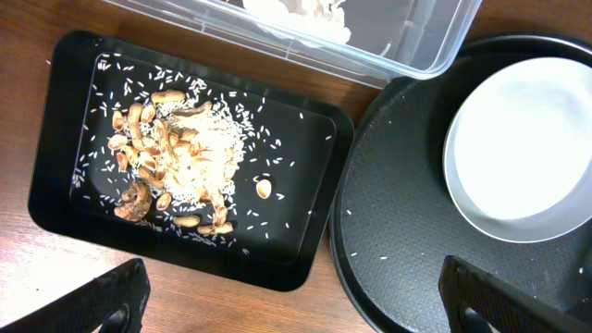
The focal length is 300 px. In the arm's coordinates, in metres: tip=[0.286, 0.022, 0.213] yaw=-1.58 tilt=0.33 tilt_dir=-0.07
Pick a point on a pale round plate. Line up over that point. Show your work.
Pale round plate: at (519, 144)
Spot straight below the gripper: (291, 172)
Gap right in the image ≈ 0.243 m
Gap up in the image ≈ 0.031 m
Image right, in the arm's axes = (cos(yaw), sin(yaw)) = (cos(-1.58), sin(-1.58)) = (-0.009, -1.000)
Image up, in the arm's axes = (-sin(yaw), cos(yaw)) = (1.000, -0.009)
Move = gap right * image right + gap up * image up = 0.243 * (-0.009, -1.000) + 0.031 * (1.000, -0.009) = (0.029, -0.243) m
Goal = tip + move = (0.286, 0.022) + (0.029, -0.243) = (0.315, -0.221) m
Length of the move = sqrt(0.029^2 + (-0.243)^2) = 0.245 m
Already lined up (within 0.02 m)? 0.245 >= 0.02, so no
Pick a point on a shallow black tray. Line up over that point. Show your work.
Shallow black tray: at (264, 262)
Spot straight below the gripper: (291, 172)
Gap right in the image ≈ -0.028 m
Gap up in the image ≈ -0.101 m
Image right, in the arm's axes = (cos(yaw), sin(yaw)) = (cos(-1.58), sin(-1.58)) = (-0.009, -1.000)
Image up, in the arm's axes = (-sin(yaw), cos(yaw)) = (1.000, -0.009)
Move = gap right * image right + gap up * image up = -0.028 * (-0.009, -1.000) + (-0.101) * (1.000, -0.009) = (-0.101, 0.029) m
Goal = tip + move = (0.286, 0.022) + (-0.101, 0.029) = (0.185, 0.051) m
Length of the move = sqrt((-0.101)^2 + 0.029^2) = 0.105 m
Already lined up (within 0.02 m)? 0.105 >= 0.02, so no
